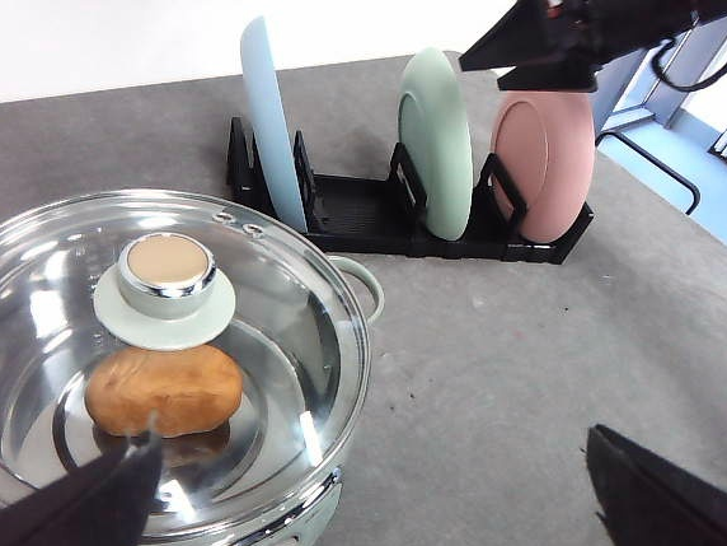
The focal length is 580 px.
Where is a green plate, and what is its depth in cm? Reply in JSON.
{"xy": [434, 126], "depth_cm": 54.2}
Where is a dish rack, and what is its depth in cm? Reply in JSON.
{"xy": [355, 215], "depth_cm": 67.0}
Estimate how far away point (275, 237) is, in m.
0.412
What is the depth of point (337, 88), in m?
0.888
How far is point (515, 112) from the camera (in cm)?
64.5
